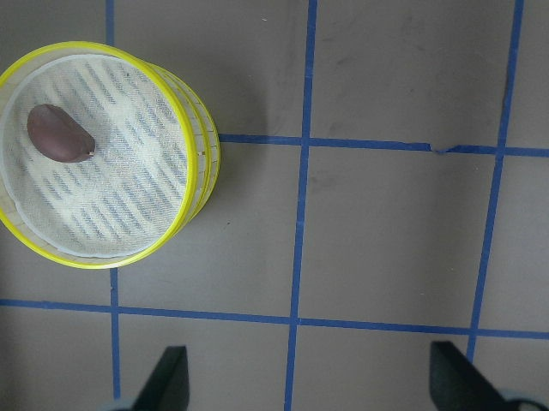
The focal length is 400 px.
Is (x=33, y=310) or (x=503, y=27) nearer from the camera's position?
(x=503, y=27)

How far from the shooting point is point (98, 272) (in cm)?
53.3

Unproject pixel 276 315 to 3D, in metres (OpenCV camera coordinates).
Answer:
(0.000, 0.147, 0.532)

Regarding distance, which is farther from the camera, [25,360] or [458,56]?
[25,360]

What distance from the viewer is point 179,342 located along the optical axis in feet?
1.789

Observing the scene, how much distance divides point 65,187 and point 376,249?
1.214 feet

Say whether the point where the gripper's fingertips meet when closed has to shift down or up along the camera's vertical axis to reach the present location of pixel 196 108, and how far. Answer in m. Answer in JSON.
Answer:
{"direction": "up", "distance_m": 0.164}

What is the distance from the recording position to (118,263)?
0.402m

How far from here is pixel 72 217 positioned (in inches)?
16.79

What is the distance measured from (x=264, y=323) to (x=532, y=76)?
44.8 cm

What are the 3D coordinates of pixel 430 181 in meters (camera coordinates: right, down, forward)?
(0.190, -0.029, 0.492)

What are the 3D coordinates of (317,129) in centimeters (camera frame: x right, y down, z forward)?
(5.1, -9.3, 48.7)

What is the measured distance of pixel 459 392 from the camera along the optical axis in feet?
0.400

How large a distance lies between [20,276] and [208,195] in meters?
0.293

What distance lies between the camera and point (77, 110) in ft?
1.353

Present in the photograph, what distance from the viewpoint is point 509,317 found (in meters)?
0.518

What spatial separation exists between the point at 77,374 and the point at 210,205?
31.4 cm

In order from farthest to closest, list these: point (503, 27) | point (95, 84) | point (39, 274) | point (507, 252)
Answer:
point (39, 274), point (507, 252), point (503, 27), point (95, 84)

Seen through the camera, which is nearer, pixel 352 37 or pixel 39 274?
pixel 352 37

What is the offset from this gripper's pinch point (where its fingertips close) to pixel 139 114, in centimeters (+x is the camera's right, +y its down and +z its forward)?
(-15.2, -15.2, 24.9)

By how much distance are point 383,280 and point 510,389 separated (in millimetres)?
235

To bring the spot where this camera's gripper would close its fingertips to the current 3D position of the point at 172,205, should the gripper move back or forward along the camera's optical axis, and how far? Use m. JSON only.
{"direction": "forward", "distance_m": 0.262}

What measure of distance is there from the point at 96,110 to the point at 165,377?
0.361m

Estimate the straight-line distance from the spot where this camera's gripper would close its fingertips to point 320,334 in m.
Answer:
0.394

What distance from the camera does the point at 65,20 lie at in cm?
47.9

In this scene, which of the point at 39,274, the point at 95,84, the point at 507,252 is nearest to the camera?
the point at 95,84

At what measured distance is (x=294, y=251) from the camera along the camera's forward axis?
51.6 centimetres
